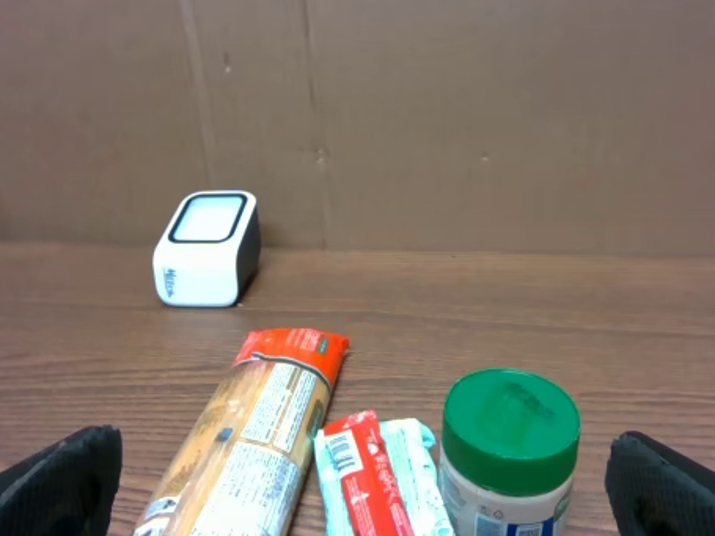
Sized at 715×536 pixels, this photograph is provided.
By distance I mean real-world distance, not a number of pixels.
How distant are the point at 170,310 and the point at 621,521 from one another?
504 mm

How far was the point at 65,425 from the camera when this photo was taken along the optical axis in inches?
15.03

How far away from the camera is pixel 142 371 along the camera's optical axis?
0.436 m

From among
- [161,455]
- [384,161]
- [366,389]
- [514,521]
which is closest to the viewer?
[514,521]

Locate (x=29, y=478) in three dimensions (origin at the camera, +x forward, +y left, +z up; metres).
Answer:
(0.072, 0.046, -0.030)

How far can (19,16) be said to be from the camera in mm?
617

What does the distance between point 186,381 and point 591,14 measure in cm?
50.9

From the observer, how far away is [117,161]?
2.211ft

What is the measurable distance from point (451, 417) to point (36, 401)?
345mm

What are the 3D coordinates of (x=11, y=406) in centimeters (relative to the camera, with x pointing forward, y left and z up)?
(40.5, 27.4, -11.0)

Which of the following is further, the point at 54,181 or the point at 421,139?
the point at 54,181

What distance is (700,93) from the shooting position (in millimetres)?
501

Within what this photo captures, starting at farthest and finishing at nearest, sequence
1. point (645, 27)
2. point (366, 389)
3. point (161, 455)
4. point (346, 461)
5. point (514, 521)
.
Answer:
point (645, 27) > point (366, 389) > point (161, 455) > point (346, 461) > point (514, 521)

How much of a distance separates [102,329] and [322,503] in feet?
1.038

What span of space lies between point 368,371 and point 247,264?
8.32 inches

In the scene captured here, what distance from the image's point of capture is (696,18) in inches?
18.74

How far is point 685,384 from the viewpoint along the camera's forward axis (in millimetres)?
377

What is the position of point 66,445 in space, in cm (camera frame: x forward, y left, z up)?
(8.2, 4.7, -2.8)

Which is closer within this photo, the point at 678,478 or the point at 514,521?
the point at 678,478

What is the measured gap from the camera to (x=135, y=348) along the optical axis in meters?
0.470

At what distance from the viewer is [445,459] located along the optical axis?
251mm

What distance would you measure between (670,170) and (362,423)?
448mm

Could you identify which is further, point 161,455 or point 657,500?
point 161,455
